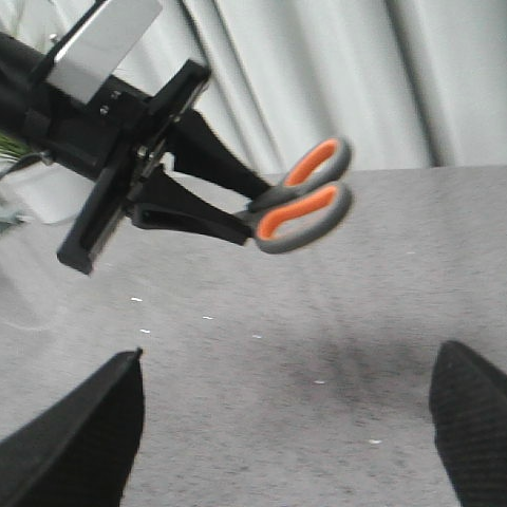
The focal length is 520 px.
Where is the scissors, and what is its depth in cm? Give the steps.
Location: (311, 189)
Endpoints: (256, 245), (348, 166)
Span in the image = sqrt((348 - 256)^2 + (245 - 166)^2) = 121 px
Physical span: about 7.3 cm
Depth = focal length * physical span / span in the image = 520 * 7.3 / 121 = 31.4 cm
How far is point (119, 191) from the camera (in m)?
0.297
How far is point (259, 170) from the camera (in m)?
0.913
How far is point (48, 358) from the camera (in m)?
0.656
